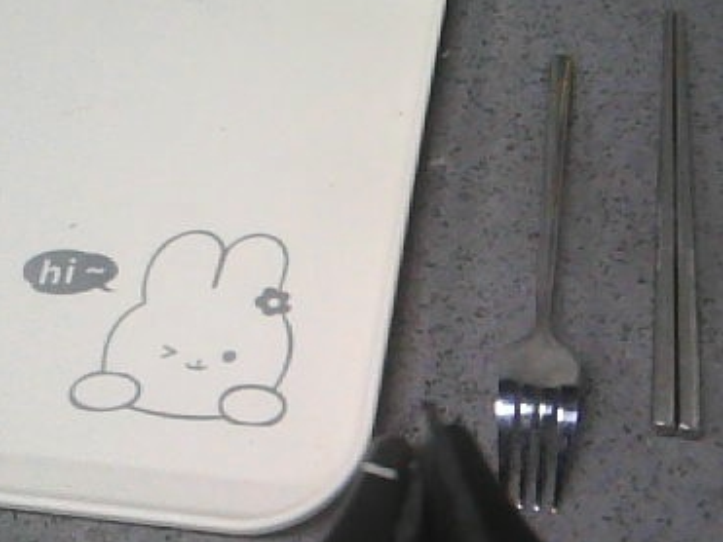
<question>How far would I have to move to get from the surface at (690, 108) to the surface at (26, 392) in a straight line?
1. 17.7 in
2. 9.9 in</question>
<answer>2</answer>
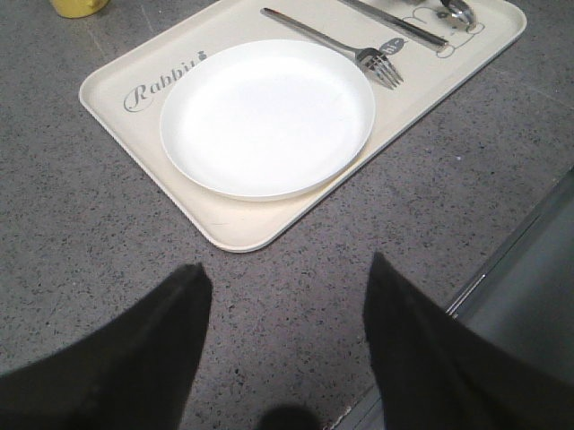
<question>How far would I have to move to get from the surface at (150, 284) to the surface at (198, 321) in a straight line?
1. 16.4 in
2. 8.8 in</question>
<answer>2</answer>
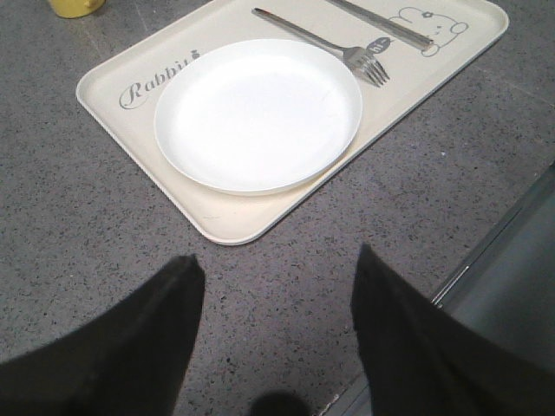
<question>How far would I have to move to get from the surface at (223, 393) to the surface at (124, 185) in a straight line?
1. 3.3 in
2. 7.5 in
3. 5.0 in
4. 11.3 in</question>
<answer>2</answer>
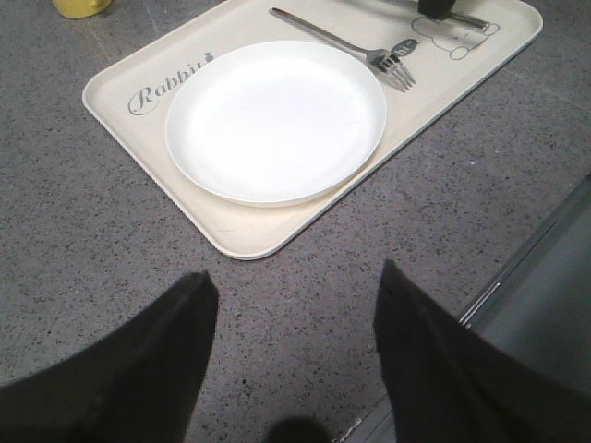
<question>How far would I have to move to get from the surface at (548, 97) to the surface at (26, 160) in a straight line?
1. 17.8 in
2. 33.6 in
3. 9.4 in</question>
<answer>1</answer>
